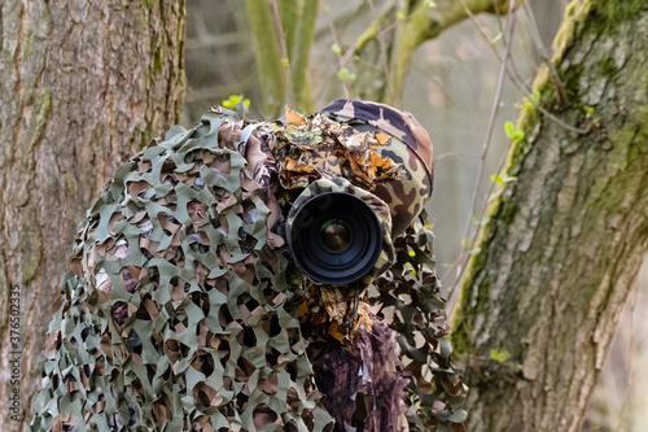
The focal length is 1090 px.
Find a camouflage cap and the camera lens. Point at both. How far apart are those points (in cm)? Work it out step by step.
Camouflage cap: pixel (395, 149), depth ≈ 152.3 cm
Camera lens: pixel (335, 238), depth ≈ 139.0 cm
Difference across the image ≈ 14.8 cm
Depth difference = 152.3 - 139.0 = 13.3 cm
Total distance = √(difference across the image² + depth difference²) = √(14.8² + 13.3²) = 19.9 cm
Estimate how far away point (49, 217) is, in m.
1.81
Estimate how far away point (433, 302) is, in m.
1.83
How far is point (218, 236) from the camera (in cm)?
142.4
